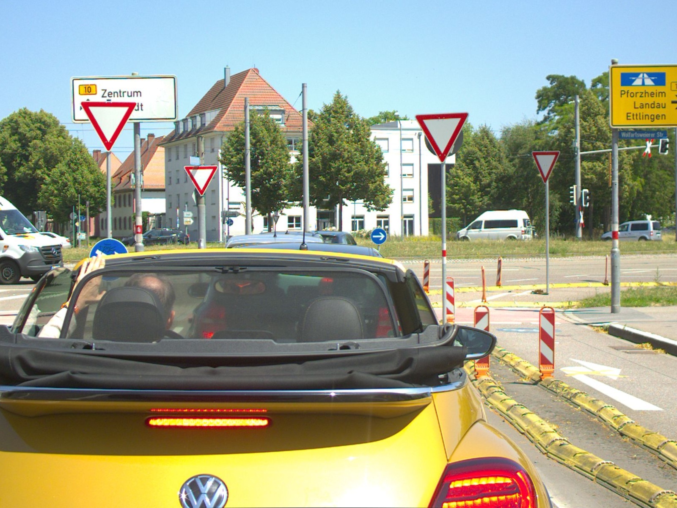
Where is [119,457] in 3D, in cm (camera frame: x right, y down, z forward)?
(-52, 48, 343)

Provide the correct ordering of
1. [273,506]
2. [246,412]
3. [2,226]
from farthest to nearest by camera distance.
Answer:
[2,226] → [246,412] → [273,506]

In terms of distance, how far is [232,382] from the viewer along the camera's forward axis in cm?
376

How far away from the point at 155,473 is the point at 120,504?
116 millimetres

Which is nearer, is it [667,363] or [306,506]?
[306,506]

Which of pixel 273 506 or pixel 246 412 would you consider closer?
pixel 273 506

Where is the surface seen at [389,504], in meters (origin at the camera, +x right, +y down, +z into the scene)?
(0.12, 0.58, 3.38)

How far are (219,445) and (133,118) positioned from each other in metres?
18.2

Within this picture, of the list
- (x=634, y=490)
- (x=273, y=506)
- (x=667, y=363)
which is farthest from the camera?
(x=667, y=363)

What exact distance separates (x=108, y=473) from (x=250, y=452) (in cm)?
34

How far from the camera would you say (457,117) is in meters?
21.5

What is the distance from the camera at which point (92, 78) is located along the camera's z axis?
25416 millimetres

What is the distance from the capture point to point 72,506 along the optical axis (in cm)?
334

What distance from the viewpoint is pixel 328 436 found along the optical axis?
3496 mm

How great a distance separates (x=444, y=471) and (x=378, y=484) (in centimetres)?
20

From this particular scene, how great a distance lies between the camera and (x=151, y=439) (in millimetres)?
3506

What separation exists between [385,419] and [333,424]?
0.26 meters

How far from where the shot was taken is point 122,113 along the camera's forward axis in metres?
21.3

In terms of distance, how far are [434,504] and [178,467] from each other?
2.00ft

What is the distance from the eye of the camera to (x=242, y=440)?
3.47 metres

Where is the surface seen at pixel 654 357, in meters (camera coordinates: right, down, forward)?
(3.87, 1.26, 17.83)

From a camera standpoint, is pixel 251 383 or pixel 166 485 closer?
pixel 166 485

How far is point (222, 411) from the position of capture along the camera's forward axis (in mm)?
3548
